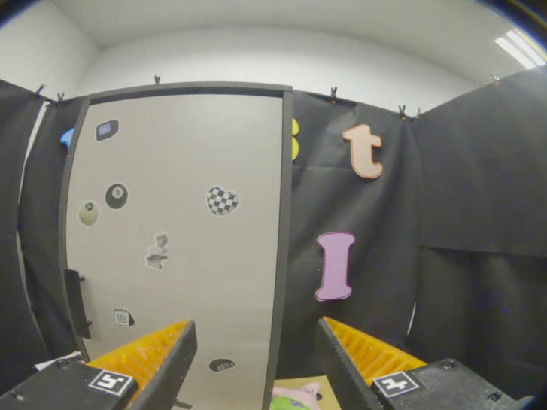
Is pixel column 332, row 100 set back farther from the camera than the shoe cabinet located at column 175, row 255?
Yes

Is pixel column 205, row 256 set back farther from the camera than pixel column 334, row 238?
No

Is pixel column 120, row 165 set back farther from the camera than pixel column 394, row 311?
No

